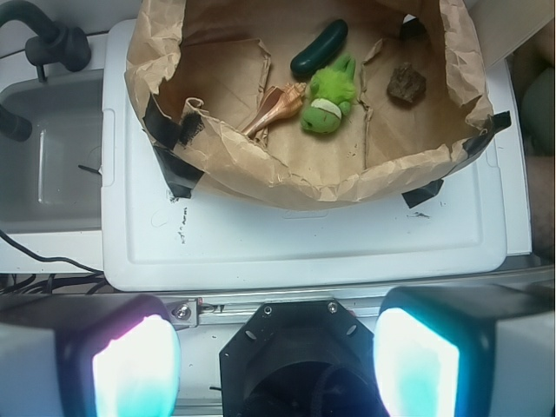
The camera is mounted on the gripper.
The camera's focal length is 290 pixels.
1. How far away does the rock at 406,84 sit from the point where this was shot in inches? Leave out the unit.
10.5
2. Which one is closer to the lens, the paper bag at 287,187 or point 199,367, in this image?
paper bag at 287,187
3. Please determine whether the grey sink-like basin at 49,156 is closer to the camera than the plush toy at 329,98. Return a boolean.
False
4. Compare point 399,62 with point 86,156: which one is closer to the camera?
point 399,62
5. Depth estimate for point 402,110, please. Give it in inches. Leave out the unit.
11.3
6. Tell me the distance from the viewpoint to the white plastic lid at 304,243. Give it in inches. Leave out the unit.
11.0
7. Guess how far point 51,86 is from the lens. Give it in inches. Leave out the unit.
12.6
